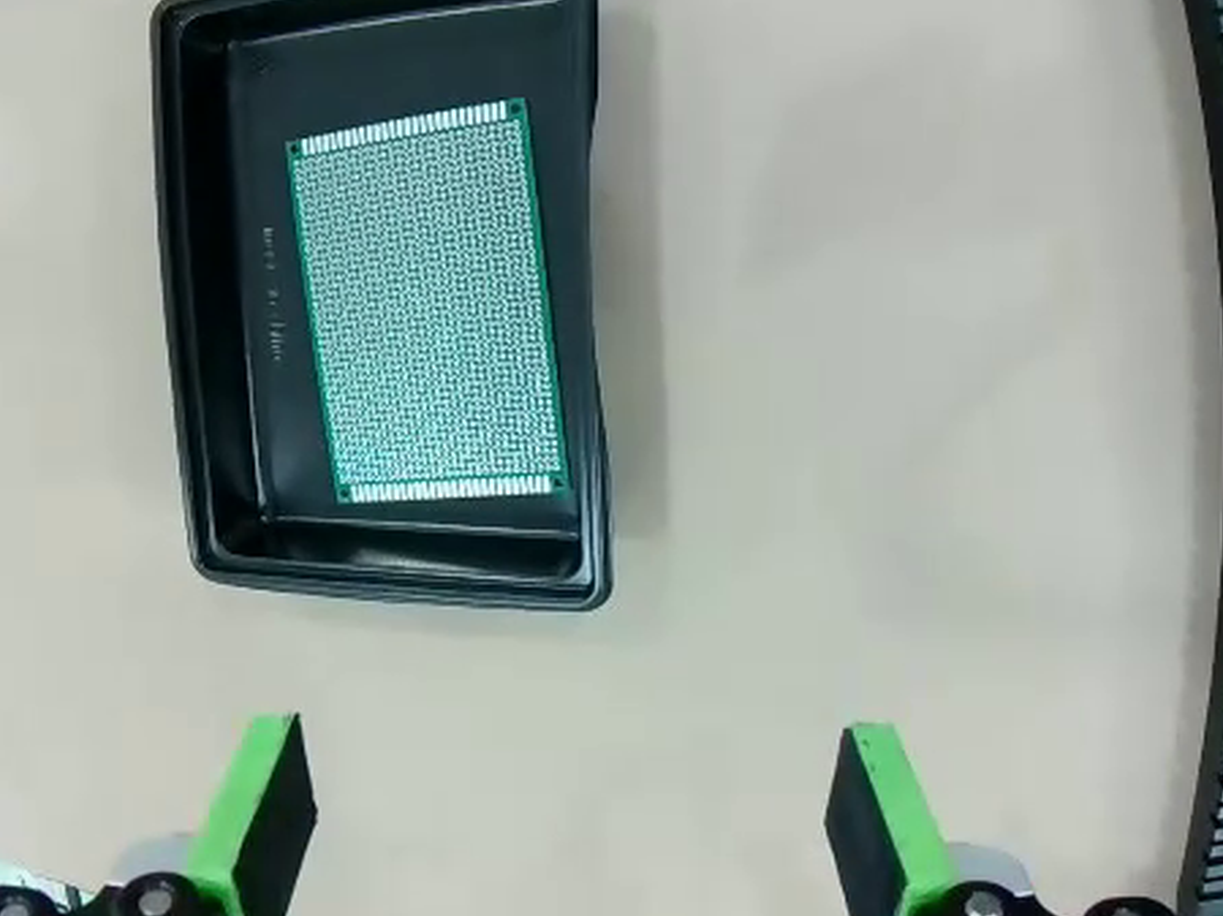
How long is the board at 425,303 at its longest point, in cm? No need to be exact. I make the board at 425,303 about 12 cm.
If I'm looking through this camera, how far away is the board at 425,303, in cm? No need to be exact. 30 cm or so.
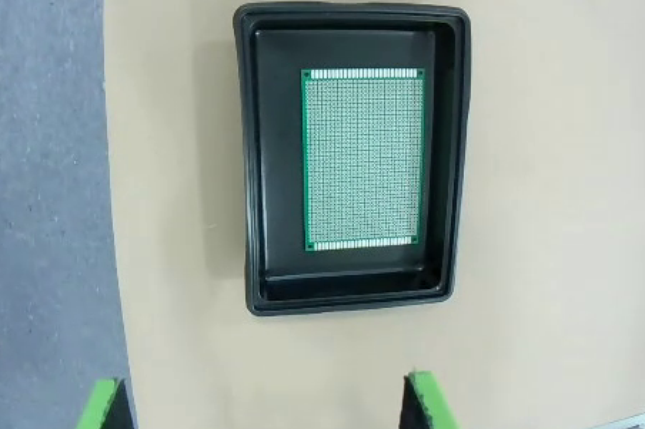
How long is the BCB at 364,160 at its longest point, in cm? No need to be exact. I make the BCB at 364,160 about 12 cm.
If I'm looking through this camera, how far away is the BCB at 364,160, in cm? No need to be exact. 32 cm or so.
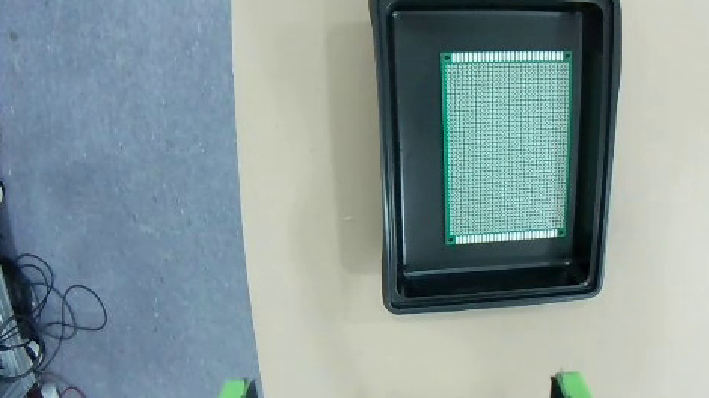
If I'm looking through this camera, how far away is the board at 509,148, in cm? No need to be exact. 32 cm or so.
